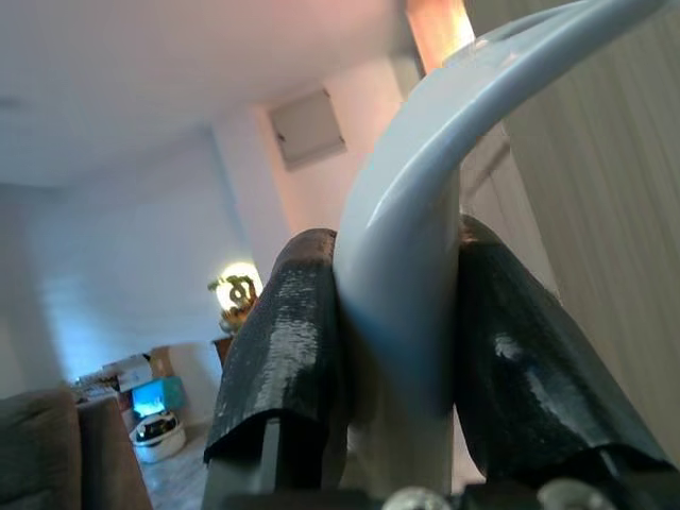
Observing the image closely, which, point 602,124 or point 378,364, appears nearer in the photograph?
point 378,364

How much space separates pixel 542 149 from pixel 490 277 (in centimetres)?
78.4

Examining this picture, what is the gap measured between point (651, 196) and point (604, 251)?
0.117 m

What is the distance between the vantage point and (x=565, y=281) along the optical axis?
0.756 metres

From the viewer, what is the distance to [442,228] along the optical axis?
6.1 cm

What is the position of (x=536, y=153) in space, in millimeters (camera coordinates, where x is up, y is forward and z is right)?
(168, 757, 342)

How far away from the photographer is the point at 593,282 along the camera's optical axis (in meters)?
0.746

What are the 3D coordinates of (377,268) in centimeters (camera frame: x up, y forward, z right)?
(-0.3, 6.2, 0.5)

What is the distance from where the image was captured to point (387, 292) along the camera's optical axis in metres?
0.063

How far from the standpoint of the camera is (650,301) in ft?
2.387

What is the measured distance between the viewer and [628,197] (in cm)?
72.7

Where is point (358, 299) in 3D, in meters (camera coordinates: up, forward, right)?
(-0.008, 0.064, 0.002)

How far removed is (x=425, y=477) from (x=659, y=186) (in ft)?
2.732

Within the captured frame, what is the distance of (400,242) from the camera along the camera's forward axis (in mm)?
60

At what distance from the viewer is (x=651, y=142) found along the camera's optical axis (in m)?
0.715

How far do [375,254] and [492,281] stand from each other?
0.061 ft

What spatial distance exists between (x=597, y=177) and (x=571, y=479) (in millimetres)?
790

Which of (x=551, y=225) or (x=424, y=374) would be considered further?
(x=551, y=225)

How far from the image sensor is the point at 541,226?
29.90 inches

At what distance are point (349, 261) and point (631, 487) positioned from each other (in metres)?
0.056
